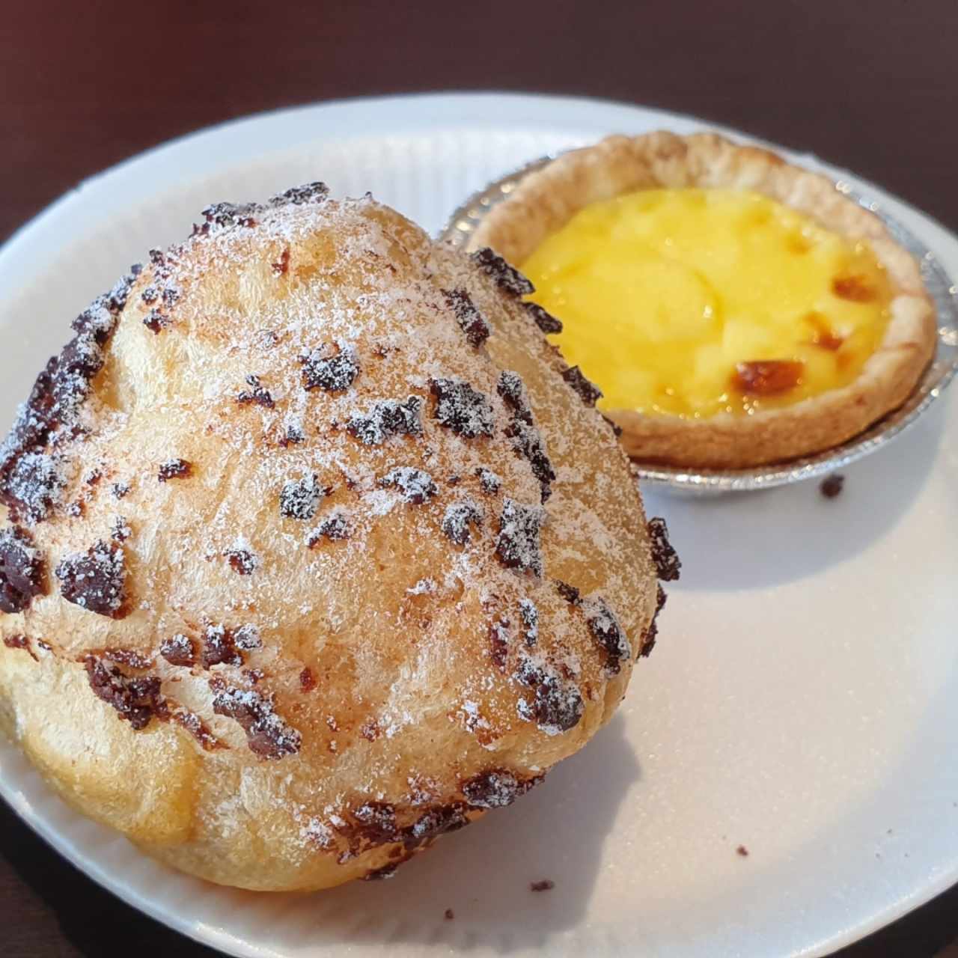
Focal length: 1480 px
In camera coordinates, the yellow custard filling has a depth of 23.3 cm.
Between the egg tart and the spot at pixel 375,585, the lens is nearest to the spot at pixel 375,585.
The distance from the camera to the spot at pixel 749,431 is 21.8 cm.
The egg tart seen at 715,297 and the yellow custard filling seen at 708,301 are 0.2 cm apart.
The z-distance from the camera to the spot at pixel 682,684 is 20.7 cm.
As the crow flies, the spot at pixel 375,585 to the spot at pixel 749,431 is 8.1 cm.
